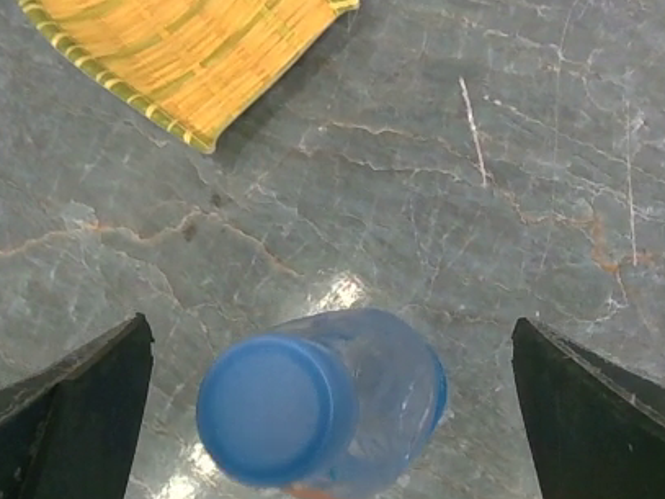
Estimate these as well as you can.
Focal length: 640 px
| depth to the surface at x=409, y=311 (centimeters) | 35.2 |
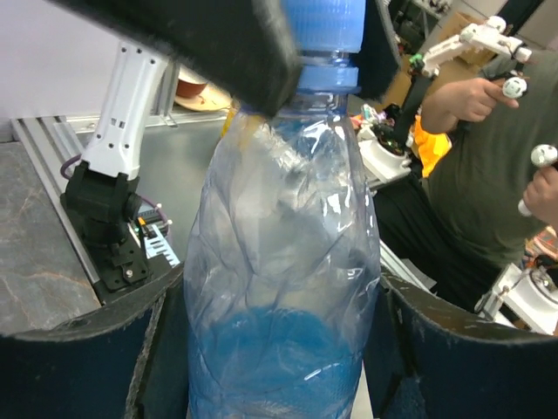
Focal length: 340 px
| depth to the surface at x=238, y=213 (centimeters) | 8.8 |
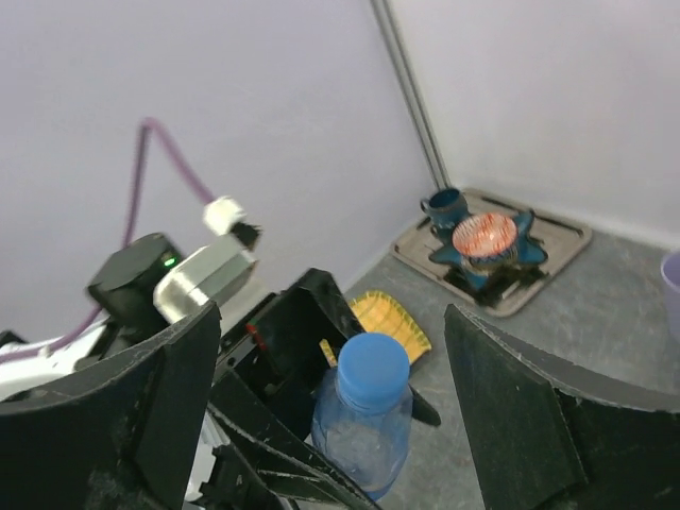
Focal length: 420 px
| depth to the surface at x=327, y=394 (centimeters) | 23.1 |
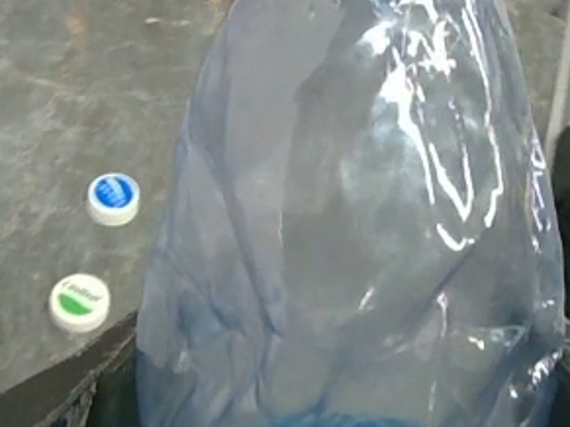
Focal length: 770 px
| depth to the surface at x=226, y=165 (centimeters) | 8.4 |
